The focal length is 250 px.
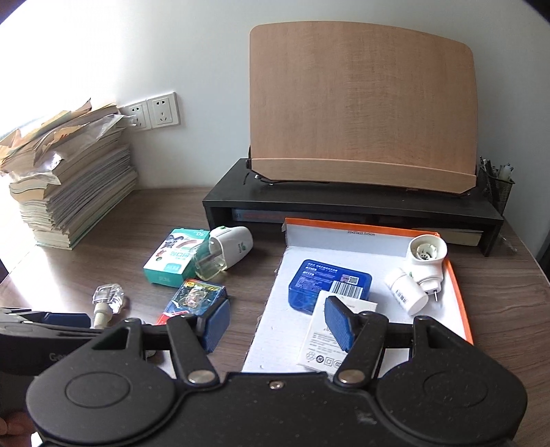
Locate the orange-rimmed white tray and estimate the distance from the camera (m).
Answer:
[343, 244], 0.374 m

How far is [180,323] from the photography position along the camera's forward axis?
86mm

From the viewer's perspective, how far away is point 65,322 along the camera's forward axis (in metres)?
0.16

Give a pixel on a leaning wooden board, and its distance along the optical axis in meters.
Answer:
(361, 102), 0.344 meters

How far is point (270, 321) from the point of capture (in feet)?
0.96

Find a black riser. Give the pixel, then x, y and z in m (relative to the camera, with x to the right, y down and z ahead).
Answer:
[343, 206], at (0.095, -0.048, 0.349)

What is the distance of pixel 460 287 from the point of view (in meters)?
0.30

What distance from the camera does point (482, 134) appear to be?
39.9 cm

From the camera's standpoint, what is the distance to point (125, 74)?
47.5cm

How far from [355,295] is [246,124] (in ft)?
1.41

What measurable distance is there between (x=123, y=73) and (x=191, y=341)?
2.361 feet

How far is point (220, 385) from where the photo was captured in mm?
54

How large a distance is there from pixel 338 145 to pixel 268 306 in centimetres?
26.3

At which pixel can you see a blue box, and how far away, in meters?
[329,281], 0.289 meters

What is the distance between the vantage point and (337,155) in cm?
38.4

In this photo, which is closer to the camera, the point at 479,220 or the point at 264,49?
the point at 479,220

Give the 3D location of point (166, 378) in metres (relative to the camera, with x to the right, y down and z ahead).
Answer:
(-0.027, 0.034, 0.052)

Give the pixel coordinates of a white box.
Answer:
[329, 340]

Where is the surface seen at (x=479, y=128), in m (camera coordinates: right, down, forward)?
(0.451, -0.250, 0.394)

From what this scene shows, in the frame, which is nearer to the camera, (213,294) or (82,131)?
(213,294)

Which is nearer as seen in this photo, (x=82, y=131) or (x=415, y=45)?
(x=415, y=45)

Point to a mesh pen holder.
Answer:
[495, 185]

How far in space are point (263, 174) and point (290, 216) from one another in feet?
0.27
